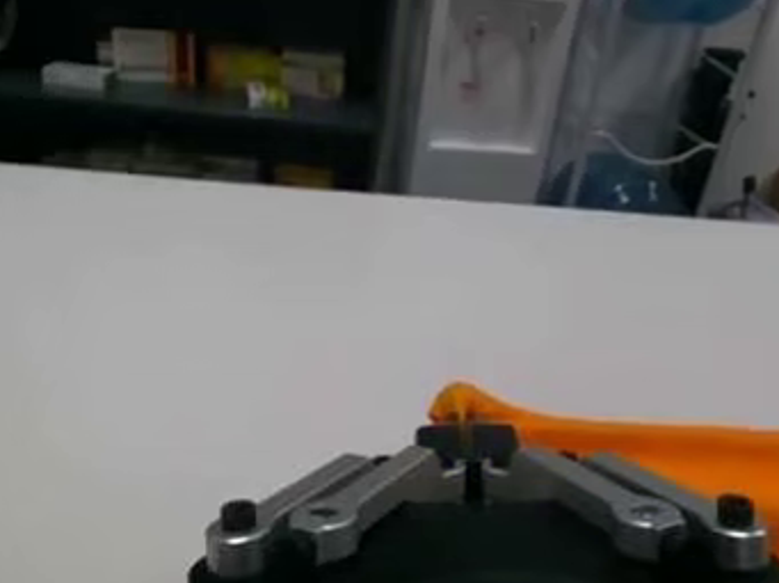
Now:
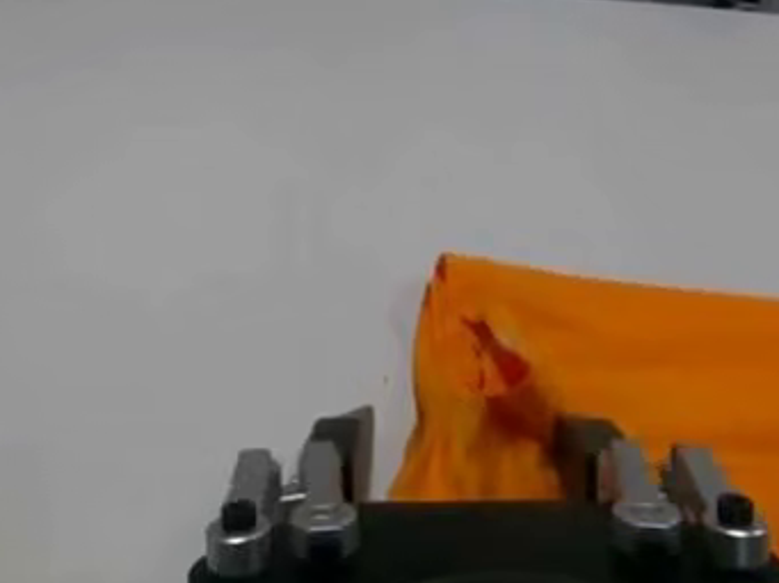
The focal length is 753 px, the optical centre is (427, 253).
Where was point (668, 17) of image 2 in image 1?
[639, 239]
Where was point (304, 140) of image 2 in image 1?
[264, 441]
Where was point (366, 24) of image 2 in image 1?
[334, 264]
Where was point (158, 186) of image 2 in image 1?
[101, 521]
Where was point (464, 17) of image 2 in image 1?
[435, 250]
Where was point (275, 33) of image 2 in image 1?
[239, 281]
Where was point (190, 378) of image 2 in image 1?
out of view
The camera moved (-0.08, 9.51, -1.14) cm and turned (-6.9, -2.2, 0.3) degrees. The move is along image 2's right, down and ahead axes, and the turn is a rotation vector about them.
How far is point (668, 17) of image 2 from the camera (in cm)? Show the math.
Same point in image 1: (639, 239)
Lens distortion: small
With the camera's turn undone = (639, 239) rotated by (6.9, 2.2, -0.3) degrees = (673, 146)
Disparity in y = 146 - 17 = 129 px
Pixels from centre = 146 - 253 = -107 px
Depth = (focal length × move down - pixels from centre × move ahead) / disparity = (753 × 9.51 - (-107) × (-1.14)) / 129 = (7161.03 - 121.98) / 129 = 7039.05 / 129 = 54.6 cm
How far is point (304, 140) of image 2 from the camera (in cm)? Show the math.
Same point in image 1: (264, 441)
Lens distortion: small
With the camera's turn undone = (264, 441) rotated by (6.9, 2.2, -0.3) degrees = (298, 347)
Disparity in y = 347 - 140 = 207 px
Pixels from centre = 347 - 253 = 94 px
Depth = (focal length × move down - pixels from centre × move ahead) / disparity = (753 × 9.51 - 94 × (-1.14)) / 207 = (7161.03 - (-107.16)) / 207 = 7268.19 / 207 = 35.1 cm
